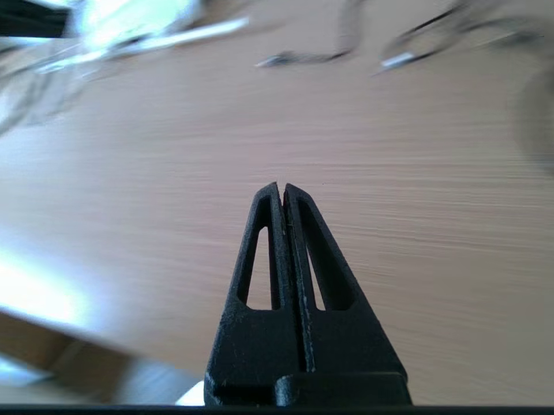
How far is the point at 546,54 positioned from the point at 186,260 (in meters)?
0.355

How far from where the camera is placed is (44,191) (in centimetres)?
47.5

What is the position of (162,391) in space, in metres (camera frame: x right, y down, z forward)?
(-0.094, 0.150, 0.297)

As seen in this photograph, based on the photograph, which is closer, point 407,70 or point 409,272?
point 409,272

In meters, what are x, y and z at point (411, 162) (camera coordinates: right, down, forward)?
(0.117, -0.040, 0.335)

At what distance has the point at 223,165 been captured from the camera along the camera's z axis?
39.3 centimetres

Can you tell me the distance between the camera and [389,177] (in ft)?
1.102

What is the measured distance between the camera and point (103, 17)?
23.61 inches

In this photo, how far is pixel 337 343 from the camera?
7.4cm

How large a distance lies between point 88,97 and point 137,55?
0.098 meters

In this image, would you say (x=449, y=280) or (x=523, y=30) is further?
(x=523, y=30)

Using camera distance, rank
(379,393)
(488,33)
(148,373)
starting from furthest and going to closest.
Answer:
(488,33), (148,373), (379,393)

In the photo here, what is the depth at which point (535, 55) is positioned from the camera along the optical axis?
0.326 metres

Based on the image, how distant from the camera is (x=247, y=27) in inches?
18.67

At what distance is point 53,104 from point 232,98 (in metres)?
0.348

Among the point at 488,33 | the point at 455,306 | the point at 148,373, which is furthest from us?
the point at 488,33

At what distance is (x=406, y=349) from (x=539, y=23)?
0.299m

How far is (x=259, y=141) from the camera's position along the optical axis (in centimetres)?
39.4

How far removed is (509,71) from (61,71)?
25.90 inches

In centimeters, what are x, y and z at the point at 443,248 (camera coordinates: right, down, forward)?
(12.7, 3.1, 29.6)

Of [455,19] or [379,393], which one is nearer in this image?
[379,393]

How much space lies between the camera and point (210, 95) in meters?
0.443

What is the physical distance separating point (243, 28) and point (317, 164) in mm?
235
